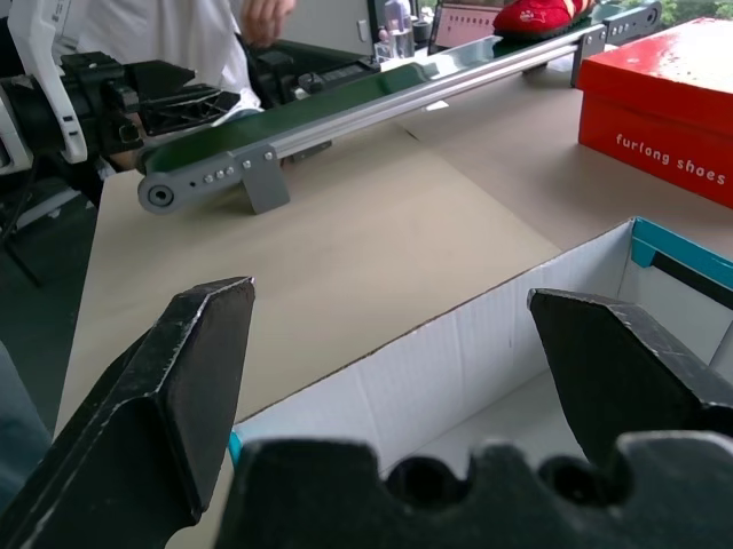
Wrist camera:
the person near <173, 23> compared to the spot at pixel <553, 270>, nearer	the spot at pixel <553, 270>
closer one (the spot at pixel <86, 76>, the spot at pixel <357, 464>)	the spot at pixel <357, 464>
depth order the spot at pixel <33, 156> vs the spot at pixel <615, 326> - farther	the spot at pixel <33, 156>
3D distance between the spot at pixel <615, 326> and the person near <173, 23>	95.2 centimetres
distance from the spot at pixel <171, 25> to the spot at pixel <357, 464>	96.3 centimetres
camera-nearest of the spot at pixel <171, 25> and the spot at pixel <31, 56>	the spot at pixel <31, 56>
